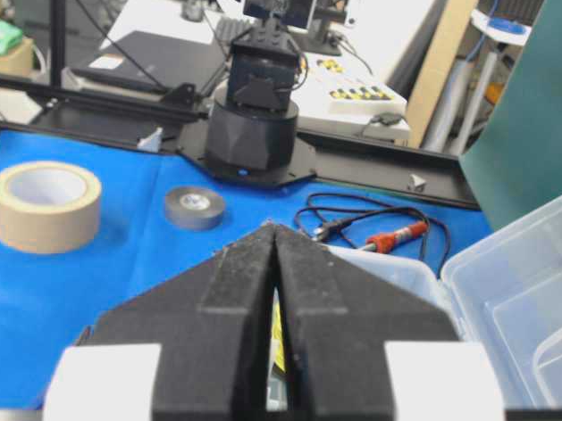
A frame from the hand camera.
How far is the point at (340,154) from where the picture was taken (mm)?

Approximately 942 millimeters.

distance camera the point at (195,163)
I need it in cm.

That's 79.6 centimeters.

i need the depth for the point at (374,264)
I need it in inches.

21.0 inches.

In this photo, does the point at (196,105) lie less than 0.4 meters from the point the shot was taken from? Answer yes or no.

no

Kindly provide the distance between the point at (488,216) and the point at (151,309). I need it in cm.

I get 79.5 centimeters.

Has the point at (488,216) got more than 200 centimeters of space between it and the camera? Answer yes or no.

no

